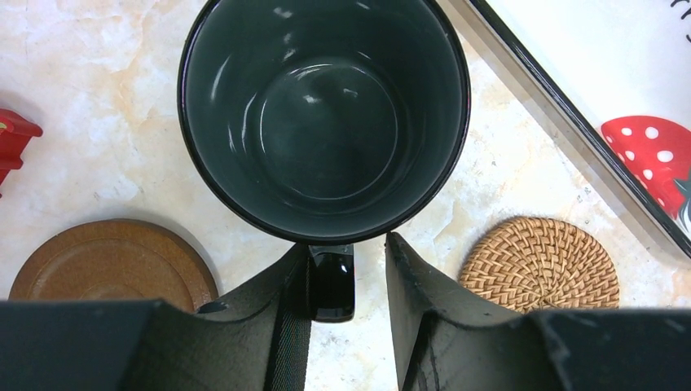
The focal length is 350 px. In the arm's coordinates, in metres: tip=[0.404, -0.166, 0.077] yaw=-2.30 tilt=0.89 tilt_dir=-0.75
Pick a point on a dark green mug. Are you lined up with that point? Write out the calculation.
Dark green mug: at (326, 121)
Spot straight below the gripper: (351, 241)
Error right in the picture: about -0.011 m
Error up in the picture: about 0.053 m
Picture right, in the arm's axes = (cos(yaw), sin(yaw)) = (cos(-2.30), sin(-2.30)) = (-0.666, -0.746)
Picture up, in the arm's axes = (-sin(yaw), cos(yaw)) = (0.746, -0.666)
Move = error right * picture right + error up * picture up = -0.011 * (-0.666, -0.746) + 0.053 * (0.746, -0.666) = (0.047, -0.027) m
Target = tip + move = (0.404, -0.166) + (0.047, -0.027) = (0.451, -0.193) m
Distance to move = sqrt(0.047^2 + (-0.027)^2) = 0.054 m
Lined up (within 0.02 m)? 0.054 >= 0.02, so no
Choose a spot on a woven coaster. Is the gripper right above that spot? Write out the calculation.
Woven coaster: at (539, 262)
Spot straight below the gripper: (351, 241)
Error right in the picture: about 0.113 m
Error up in the picture: about -0.018 m
Picture right, in the arm's axes = (cos(yaw), sin(yaw)) = (cos(-2.30), sin(-2.30)) = (-0.666, -0.746)
Picture up, in the arm's axes = (-sin(yaw), cos(yaw)) = (0.746, -0.666)
Move = error right * picture right + error up * picture up = 0.113 * (-0.666, -0.746) + (-0.018) * (0.746, -0.666) = (-0.089, -0.072) m
Target = tip + move = (0.404, -0.166) + (-0.089, -0.072) = (0.315, -0.238) m
Distance to move = sqrt((-0.089)^2 + (-0.072)^2) = 0.114 m
Lined up (within 0.02 m)? 0.114 >= 0.02, so no
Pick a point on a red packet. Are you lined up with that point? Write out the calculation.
Red packet: at (13, 138)
Spot straight below the gripper: (351, 241)
Error right in the picture: about -0.179 m
Error up in the picture: about 0.050 m
Picture right, in the arm's axes = (cos(yaw), sin(yaw)) = (cos(-2.30), sin(-2.30)) = (-0.666, -0.746)
Picture up, in the arm's axes = (-sin(yaw), cos(yaw)) = (0.746, -0.666)
Move = error right * picture right + error up * picture up = -0.179 * (-0.666, -0.746) + 0.050 * (0.746, -0.666) = (0.157, 0.100) m
Target = tip + move = (0.404, -0.166) + (0.157, 0.100) = (0.561, -0.066) m
Distance to move = sqrt(0.157^2 + 0.100^2) = 0.186 m
Lined up (within 0.02 m)? 0.186 >= 0.02, so no
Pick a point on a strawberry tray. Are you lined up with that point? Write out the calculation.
Strawberry tray: at (570, 90)
Spot straight below the gripper: (351, 241)
Error right in the picture: about 0.131 m
Error up in the picture: about 0.083 m
Picture right, in the arm's axes = (cos(yaw), sin(yaw)) = (cos(-2.30), sin(-2.30)) = (-0.666, -0.746)
Picture up, in the arm's axes = (-sin(yaw), cos(yaw)) = (0.746, -0.666)
Move = error right * picture right + error up * picture up = 0.131 * (-0.666, -0.746) + 0.083 * (0.746, -0.666) = (-0.025, -0.153) m
Target = tip + move = (0.404, -0.166) + (-0.025, -0.153) = (0.379, -0.319) m
Distance to move = sqrt((-0.025)^2 + (-0.153)^2) = 0.155 m
Lined up (within 0.02 m)? 0.155 >= 0.02, so no
